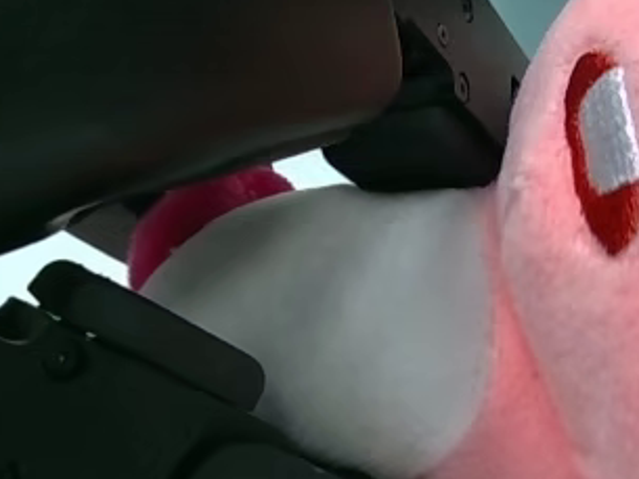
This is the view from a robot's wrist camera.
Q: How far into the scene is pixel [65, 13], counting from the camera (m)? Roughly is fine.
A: Approximately 0.07m.
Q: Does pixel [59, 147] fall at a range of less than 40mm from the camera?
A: Nope
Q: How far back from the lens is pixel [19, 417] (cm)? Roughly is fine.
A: The depth is 8cm.
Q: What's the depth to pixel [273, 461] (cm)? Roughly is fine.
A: 9cm or so.
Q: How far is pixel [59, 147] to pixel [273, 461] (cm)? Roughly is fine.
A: It comes to 4cm.
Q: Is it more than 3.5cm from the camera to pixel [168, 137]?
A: Yep
